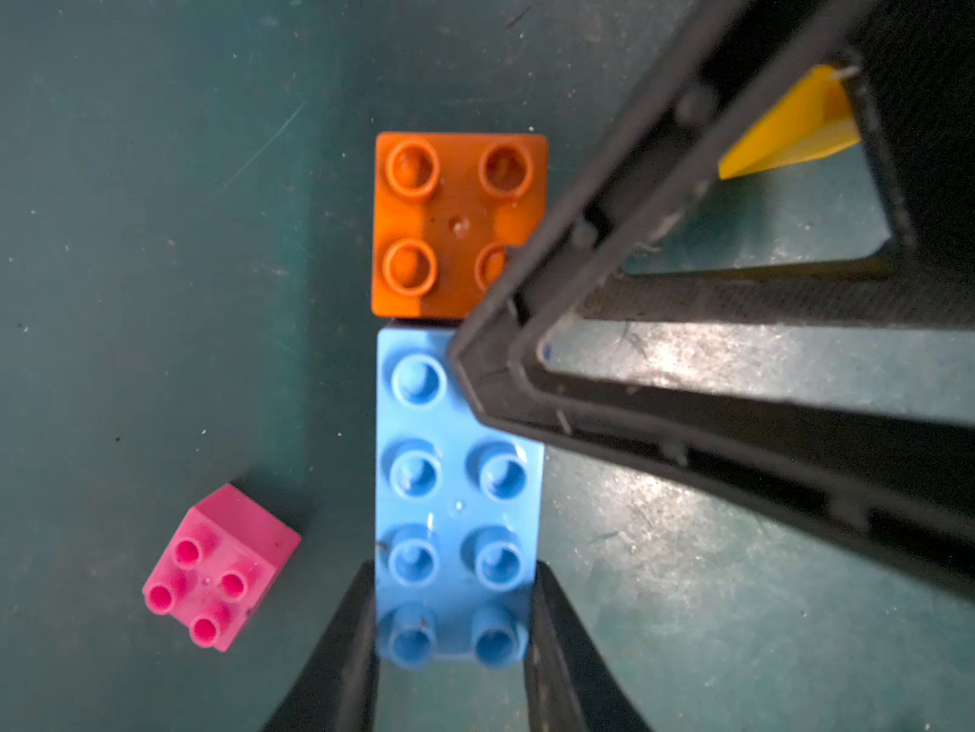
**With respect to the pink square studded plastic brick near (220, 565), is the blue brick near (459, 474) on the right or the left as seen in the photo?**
right

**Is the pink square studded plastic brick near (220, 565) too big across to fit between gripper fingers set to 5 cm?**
Nope

